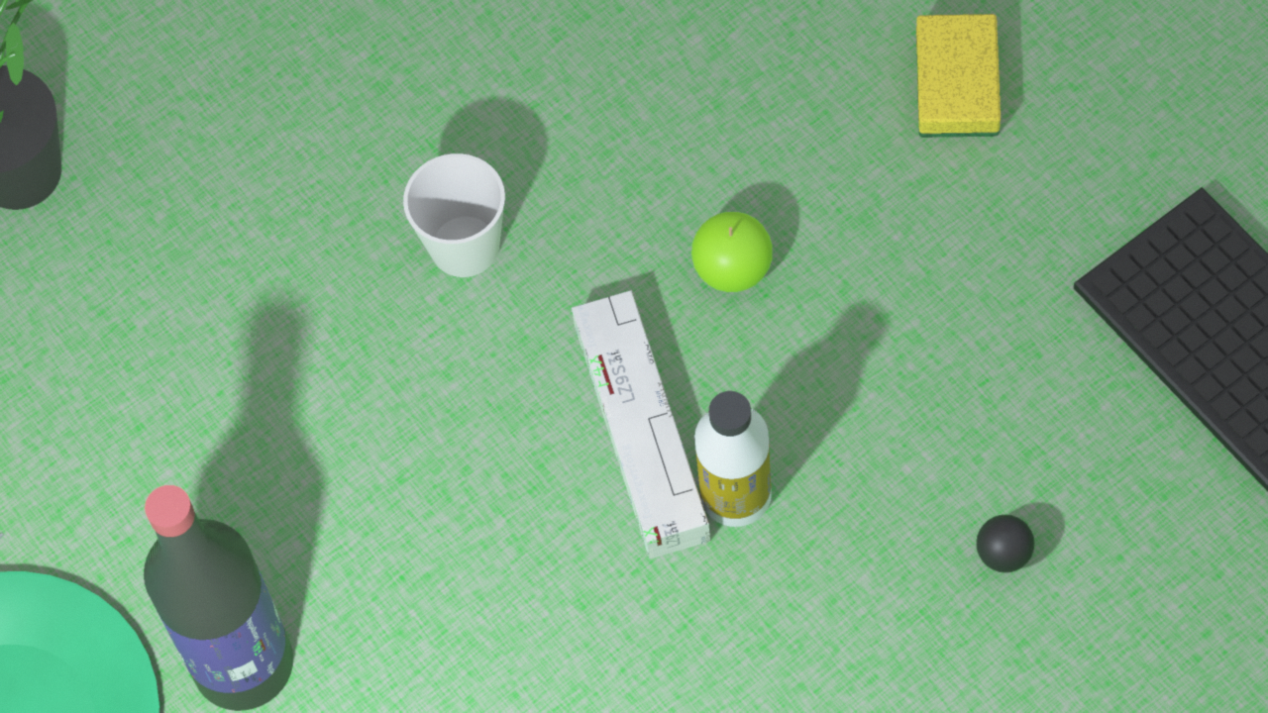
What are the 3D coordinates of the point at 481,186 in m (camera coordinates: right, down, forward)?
(-0.117, -0.131, 2.546)

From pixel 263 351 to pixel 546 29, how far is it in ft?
1.161

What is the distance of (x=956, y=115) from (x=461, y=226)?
39.5cm

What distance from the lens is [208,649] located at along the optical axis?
230.9 centimetres

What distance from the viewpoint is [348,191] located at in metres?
2.607

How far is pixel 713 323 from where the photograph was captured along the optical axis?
2.540m

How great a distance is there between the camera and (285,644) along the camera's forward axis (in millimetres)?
2409

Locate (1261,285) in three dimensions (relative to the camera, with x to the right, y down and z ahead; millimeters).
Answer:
(476, -54, 2509)

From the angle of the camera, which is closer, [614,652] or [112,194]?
[614,652]

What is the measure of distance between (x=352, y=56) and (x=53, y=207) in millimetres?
266

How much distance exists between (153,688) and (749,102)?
2.164ft

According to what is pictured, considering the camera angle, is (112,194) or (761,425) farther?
(112,194)

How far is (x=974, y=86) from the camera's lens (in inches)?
101.74

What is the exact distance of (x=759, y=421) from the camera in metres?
2.373

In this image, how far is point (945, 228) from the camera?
256.4 centimetres

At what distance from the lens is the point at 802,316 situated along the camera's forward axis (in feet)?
8.329
